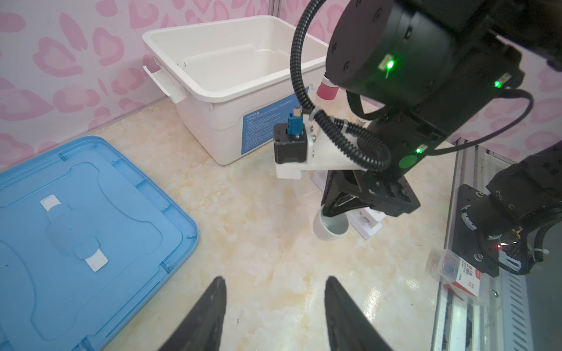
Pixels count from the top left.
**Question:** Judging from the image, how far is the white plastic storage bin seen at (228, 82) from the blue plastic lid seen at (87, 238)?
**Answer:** Straight line: 423 mm.

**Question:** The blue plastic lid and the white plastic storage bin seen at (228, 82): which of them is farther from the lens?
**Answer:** The farther one is the white plastic storage bin.

